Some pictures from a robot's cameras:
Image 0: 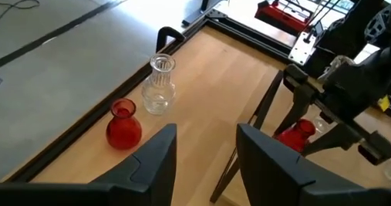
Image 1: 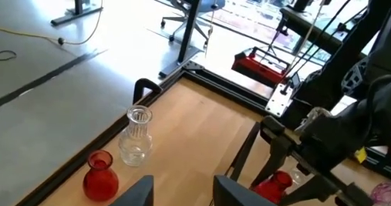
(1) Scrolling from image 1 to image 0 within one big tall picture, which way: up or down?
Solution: Down.
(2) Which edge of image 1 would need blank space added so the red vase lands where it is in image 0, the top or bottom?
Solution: Bottom.
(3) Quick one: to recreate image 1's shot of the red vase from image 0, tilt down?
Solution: No.
